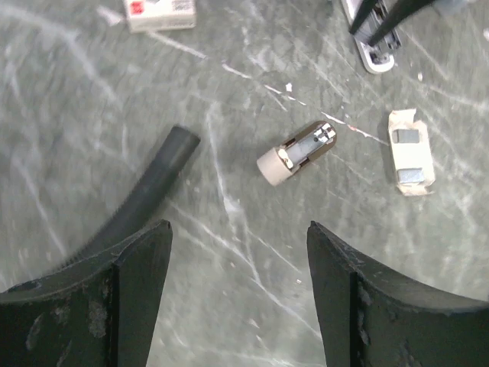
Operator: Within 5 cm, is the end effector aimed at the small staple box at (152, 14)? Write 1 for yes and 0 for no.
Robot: 0
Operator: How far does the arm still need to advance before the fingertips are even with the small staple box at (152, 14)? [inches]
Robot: 7.7
